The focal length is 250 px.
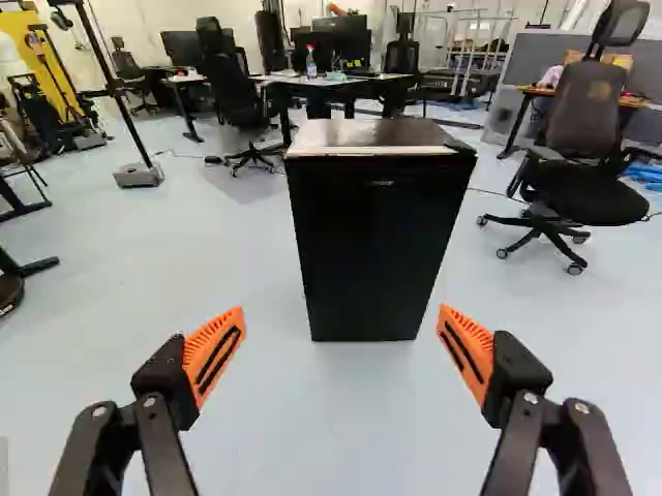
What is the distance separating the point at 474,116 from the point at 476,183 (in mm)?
3164

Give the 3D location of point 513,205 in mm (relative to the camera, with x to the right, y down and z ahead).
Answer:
(1452, -444, 2064)

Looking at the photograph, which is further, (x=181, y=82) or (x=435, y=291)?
(x=181, y=82)

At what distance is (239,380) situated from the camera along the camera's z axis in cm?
97.5

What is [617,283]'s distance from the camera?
137.7 centimetres

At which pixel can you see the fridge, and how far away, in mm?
[379, 254], 782 mm

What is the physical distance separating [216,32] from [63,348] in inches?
85.29

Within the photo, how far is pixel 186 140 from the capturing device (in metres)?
3.723

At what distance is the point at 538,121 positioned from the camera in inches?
113.34

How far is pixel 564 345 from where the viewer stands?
109.3 cm

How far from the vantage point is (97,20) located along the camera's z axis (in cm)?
397.7

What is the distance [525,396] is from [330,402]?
94.5cm

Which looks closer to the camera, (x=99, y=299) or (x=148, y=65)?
(x=99, y=299)

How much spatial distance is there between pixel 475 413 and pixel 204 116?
630.0 cm

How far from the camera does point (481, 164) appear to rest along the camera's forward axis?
2.793 meters

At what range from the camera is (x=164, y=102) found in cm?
538.3

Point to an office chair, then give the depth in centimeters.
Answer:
(580, 187), 127.8 centimeters

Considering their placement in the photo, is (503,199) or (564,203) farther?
(503,199)

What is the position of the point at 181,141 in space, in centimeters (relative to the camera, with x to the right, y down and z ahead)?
(-239.2, -175.6, 368.0)

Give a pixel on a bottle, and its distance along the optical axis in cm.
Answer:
(311, 61), 211.3 cm
